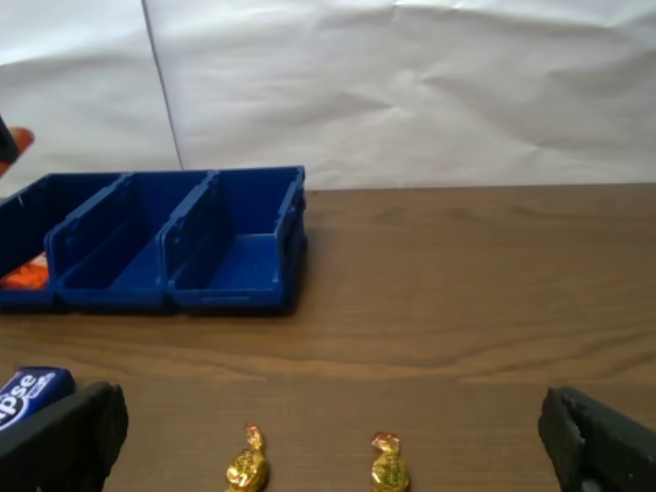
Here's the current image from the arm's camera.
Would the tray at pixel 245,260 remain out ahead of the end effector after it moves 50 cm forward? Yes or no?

No

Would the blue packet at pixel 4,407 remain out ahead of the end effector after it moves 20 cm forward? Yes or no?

No

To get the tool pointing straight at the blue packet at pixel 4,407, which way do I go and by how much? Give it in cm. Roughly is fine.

Left: 22 cm, then down: 15 cm

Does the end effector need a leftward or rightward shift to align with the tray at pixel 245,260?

Left

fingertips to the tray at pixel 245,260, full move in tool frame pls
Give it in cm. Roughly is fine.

Left: 10 cm, then down: 16 cm, then forward: 33 cm

